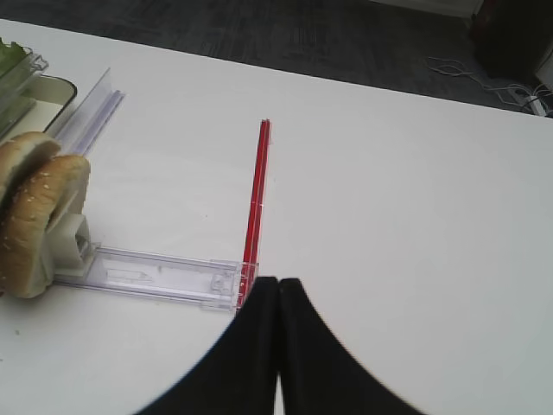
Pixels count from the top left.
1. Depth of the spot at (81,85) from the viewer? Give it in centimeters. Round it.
About 50 cm.
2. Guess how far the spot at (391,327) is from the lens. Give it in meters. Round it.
About 0.33 m.
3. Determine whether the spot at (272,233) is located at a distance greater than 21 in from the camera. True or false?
False.
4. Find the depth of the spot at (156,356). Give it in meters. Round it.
About 0.28 m.
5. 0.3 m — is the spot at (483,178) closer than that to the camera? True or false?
False.
